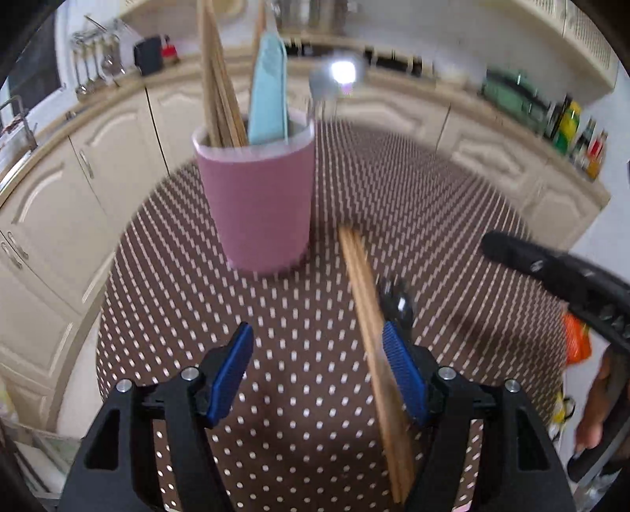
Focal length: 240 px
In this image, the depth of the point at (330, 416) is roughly fourteen centimetres.
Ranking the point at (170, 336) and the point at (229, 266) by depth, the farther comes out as the point at (229, 266).
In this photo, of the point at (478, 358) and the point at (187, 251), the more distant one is the point at (187, 251).
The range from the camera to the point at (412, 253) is twenty-two centimetres.
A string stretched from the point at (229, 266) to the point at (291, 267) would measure five centimetres.
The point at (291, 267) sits twenty centimetres from the camera.
